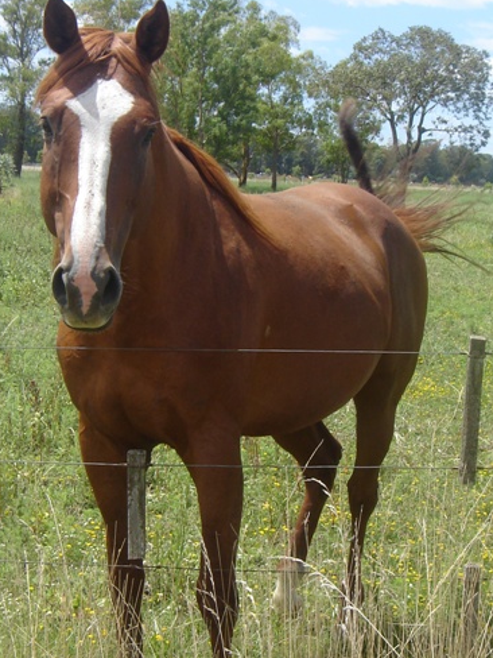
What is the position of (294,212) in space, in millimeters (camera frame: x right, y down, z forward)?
(223, -543, 3959)

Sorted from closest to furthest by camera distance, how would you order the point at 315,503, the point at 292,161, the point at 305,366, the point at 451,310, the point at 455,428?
the point at 305,366, the point at 315,503, the point at 455,428, the point at 451,310, the point at 292,161

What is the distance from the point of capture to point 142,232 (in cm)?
277

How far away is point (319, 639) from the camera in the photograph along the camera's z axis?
270 centimetres

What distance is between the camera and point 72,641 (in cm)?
320

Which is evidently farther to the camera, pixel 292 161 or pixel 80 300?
pixel 292 161

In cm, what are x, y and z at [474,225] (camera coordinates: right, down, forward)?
(792, -358, 2949)

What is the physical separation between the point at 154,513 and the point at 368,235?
1.99m

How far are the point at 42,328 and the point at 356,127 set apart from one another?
505 centimetres

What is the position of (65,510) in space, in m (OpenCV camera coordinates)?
(-1.04, 1.04, 4.86)

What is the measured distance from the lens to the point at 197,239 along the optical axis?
2.99 meters

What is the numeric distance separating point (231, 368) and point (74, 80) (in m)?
1.07

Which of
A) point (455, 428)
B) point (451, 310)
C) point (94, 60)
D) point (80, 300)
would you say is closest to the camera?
point (80, 300)

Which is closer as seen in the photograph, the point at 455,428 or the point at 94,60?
the point at 94,60

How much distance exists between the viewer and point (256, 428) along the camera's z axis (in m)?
3.44

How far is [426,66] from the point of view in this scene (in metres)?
49.9

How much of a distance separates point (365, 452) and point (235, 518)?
5.11 feet

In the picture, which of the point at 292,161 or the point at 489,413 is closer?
the point at 489,413

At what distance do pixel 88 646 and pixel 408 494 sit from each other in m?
2.56

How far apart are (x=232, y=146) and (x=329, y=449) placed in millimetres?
35309

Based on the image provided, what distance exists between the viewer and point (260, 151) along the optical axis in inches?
1847

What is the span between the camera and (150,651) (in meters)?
3.44

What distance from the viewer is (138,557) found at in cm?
299
